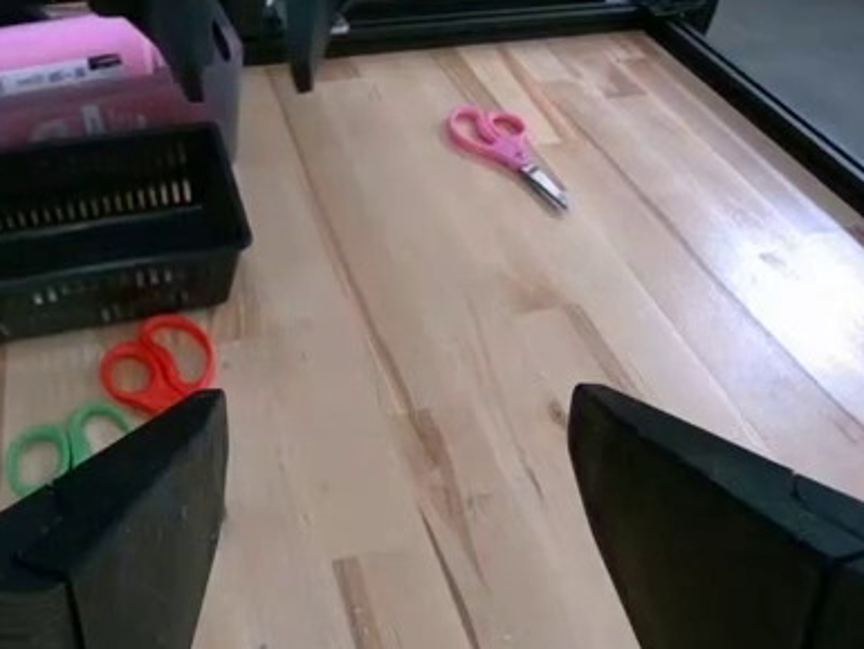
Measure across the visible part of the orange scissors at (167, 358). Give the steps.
Physical size: about 5.5 cm
Edges: (109, 392), (206, 336)
Apparent size = sqrt((206 - 109)^2 + (392 - 336)^2) = 112 px
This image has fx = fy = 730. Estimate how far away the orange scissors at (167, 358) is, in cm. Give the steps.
Depth = focal length * physical size / apparent size = 730 * 5.5 / 112 = 35.8 cm
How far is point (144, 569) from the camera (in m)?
0.072
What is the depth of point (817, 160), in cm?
51.0
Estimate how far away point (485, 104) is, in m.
0.556
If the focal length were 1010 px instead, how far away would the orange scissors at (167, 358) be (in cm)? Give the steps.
Depth = focal length * physical size / apparent size = 1010 * 5.5 / 112 = 49.6 cm
